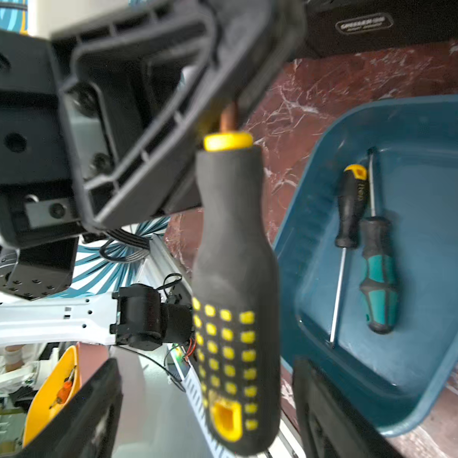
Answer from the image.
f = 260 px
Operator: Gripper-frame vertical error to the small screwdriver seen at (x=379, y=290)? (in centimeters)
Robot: 6.1 cm down
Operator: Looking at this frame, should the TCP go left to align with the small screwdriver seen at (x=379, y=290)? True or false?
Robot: false
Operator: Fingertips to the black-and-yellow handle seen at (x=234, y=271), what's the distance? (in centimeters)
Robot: 5.0 cm
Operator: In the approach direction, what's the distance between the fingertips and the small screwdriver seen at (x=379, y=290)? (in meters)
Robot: 0.118 m
